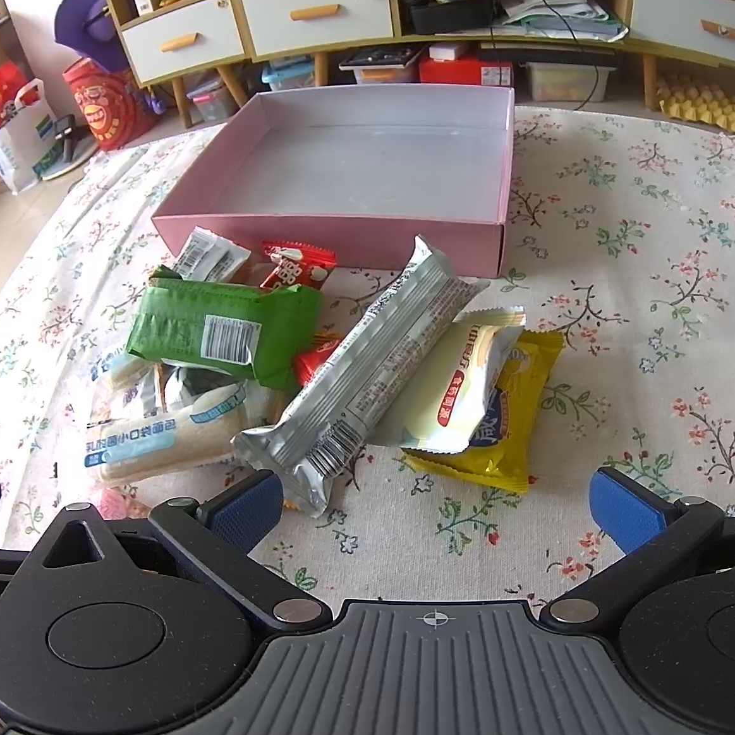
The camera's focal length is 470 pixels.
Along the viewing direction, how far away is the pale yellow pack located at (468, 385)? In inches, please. 8.0
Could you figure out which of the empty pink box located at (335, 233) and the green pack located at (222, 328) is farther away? empty pink box
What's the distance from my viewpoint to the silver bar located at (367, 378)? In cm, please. 19.6
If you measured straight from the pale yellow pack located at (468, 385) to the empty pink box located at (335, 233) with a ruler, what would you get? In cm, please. 13.1
